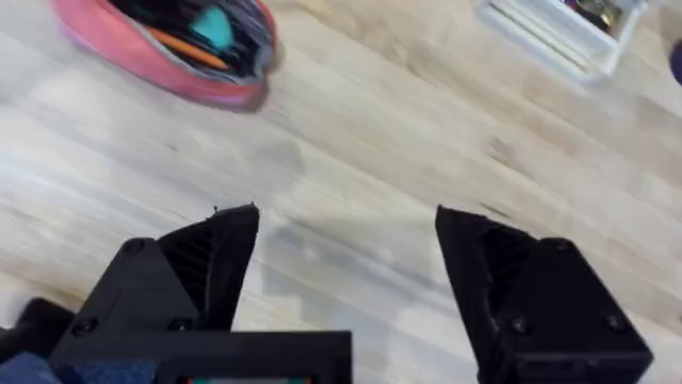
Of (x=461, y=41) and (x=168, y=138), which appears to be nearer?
(x=168, y=138)

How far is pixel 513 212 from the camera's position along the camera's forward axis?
49.2 centimetres

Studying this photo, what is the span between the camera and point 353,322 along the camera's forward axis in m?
0.453

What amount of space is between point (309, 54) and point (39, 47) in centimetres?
28.8

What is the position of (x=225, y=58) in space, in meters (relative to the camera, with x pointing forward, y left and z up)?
(0.420, 0.130, 0.138)

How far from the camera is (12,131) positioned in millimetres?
409

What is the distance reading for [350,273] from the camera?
45.6 cm

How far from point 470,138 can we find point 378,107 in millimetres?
123

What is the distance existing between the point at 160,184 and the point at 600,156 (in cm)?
55.0

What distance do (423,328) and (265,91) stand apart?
0.336 meters

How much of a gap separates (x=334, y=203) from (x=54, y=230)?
0.980 feet

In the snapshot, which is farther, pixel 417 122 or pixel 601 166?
pixel 601 166

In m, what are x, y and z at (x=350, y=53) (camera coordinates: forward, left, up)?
(0.470, -0.005, 0.160)

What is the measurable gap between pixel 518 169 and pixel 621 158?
15.2 cm

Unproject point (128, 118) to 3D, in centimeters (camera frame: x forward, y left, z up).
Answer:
(42.8, 23.9, 7.4)

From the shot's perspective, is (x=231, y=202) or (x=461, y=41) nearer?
(x=231, y=202)

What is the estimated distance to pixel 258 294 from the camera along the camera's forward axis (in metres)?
0.439

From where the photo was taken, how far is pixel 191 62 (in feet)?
1.326

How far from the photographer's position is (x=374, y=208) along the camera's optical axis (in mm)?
465

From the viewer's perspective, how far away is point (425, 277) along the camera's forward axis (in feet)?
1.542

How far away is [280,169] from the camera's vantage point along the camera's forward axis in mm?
451
